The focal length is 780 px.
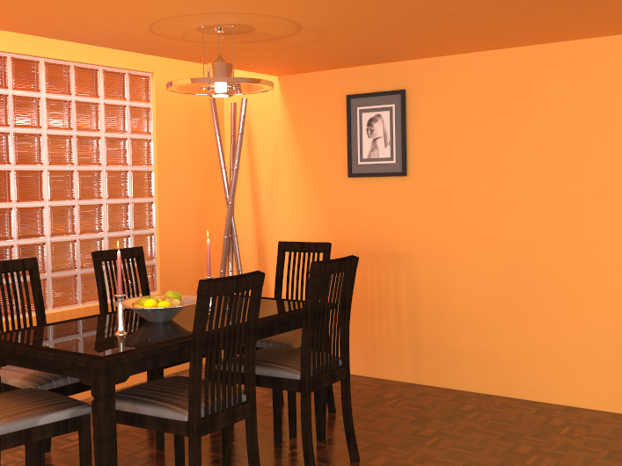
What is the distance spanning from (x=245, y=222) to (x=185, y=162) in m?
0.54

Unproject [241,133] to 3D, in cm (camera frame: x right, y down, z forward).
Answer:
(-39, -56, 436)

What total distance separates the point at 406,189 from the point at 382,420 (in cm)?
125

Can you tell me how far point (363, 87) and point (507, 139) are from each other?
87 cm

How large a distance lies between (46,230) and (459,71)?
7.21 feet

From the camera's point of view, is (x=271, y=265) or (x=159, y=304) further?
(x=271, y=265)

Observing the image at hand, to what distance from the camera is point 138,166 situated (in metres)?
4.27

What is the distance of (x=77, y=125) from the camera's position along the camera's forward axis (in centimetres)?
393

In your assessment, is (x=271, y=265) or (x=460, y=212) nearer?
(x=460, y=212)

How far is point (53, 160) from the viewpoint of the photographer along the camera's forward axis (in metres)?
3.82

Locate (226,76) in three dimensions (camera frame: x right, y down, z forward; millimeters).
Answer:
(-321, -594, 2947)

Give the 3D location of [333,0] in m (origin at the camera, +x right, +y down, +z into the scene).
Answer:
(0.08, -0.81, 2.71)

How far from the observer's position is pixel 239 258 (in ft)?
14.8

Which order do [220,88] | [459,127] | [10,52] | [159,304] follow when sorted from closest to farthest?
[159,304]
[220,88]
[10,52]
[459,127]

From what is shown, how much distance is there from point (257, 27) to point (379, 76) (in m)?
1.20

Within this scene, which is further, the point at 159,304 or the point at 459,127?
the point at 459,127

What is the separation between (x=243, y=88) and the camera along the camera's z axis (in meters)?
3.16

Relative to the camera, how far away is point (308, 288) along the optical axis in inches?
109

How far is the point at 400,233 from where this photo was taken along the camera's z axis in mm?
4180

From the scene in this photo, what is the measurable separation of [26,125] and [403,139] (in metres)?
1.89

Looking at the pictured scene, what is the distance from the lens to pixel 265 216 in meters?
4.69

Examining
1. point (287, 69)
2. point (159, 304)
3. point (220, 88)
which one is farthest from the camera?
point (287, 69)

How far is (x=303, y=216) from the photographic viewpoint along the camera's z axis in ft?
14.9
